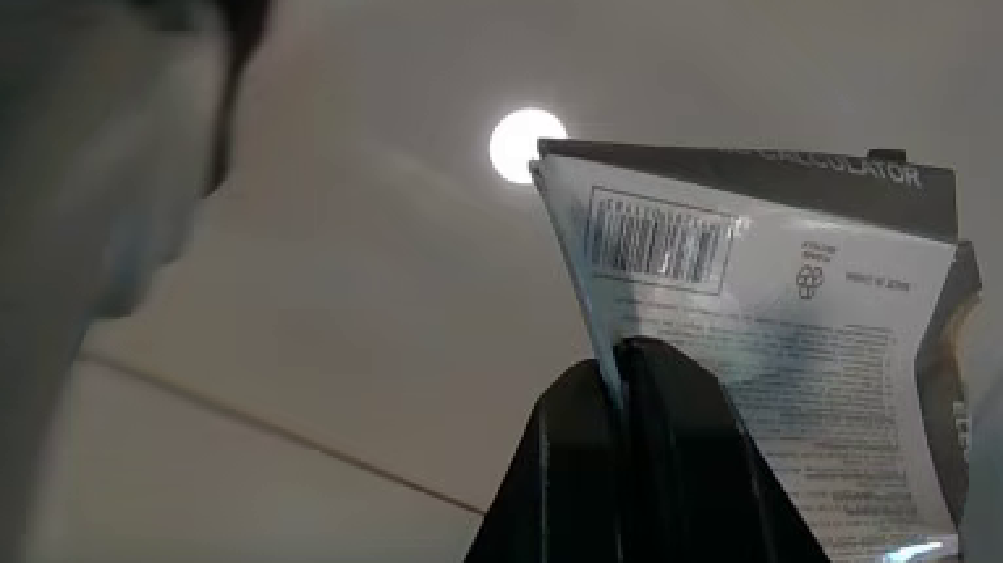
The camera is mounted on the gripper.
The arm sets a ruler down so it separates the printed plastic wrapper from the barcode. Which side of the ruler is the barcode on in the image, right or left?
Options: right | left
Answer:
left
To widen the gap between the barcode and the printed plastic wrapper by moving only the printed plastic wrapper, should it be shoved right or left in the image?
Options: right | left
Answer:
right
